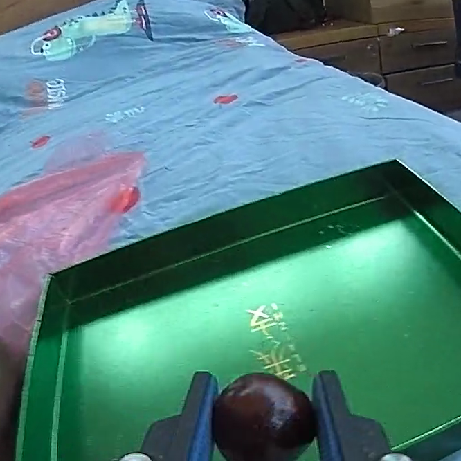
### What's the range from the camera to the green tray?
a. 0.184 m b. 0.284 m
b

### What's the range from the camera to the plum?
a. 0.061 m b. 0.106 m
b

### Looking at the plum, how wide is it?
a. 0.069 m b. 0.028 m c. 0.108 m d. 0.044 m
b

